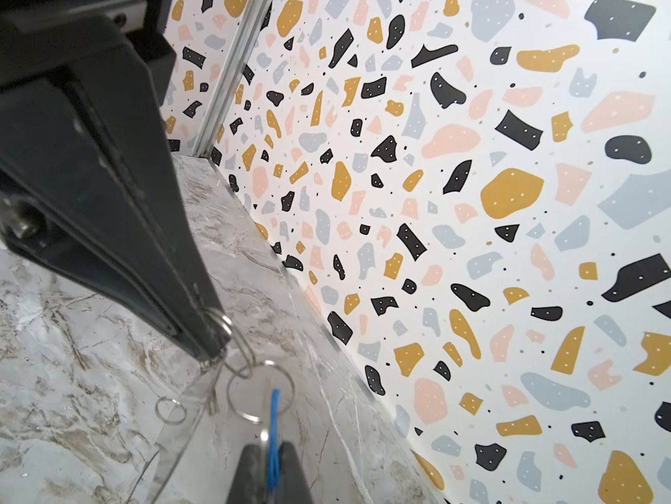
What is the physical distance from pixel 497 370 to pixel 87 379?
0.501 metres

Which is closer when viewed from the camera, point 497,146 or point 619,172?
point 619,172

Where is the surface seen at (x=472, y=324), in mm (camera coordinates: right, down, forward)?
(180, 95, 529)

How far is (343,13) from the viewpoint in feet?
2.044

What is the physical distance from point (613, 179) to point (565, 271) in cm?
10.3

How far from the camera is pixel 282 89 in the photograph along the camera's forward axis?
707 mm

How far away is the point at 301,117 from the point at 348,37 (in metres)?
0.145

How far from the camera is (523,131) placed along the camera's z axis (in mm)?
492

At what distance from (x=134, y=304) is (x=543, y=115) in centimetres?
51.2

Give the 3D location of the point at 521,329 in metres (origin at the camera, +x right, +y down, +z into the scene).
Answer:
(0.226, 0.092, 0.498)

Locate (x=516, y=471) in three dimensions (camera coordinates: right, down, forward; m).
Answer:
(0.225, 0.266, 0.503)

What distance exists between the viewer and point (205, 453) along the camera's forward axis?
1.147 feet

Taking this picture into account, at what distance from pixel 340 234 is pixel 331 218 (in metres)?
0.033

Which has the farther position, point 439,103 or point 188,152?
point 188,152

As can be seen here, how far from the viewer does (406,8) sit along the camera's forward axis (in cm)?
56.5

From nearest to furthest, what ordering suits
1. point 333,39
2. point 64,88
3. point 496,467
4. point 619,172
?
point 64,88, point 619,172, point 496,467, point 333,39

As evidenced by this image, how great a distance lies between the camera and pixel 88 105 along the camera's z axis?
3.01 inches

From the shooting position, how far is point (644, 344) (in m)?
0.438

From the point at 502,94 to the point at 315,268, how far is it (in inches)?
14.67

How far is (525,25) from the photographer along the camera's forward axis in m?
0.488

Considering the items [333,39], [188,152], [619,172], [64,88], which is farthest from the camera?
[188,152]

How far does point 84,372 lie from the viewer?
0.322m

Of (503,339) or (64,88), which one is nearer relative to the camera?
(64,88)
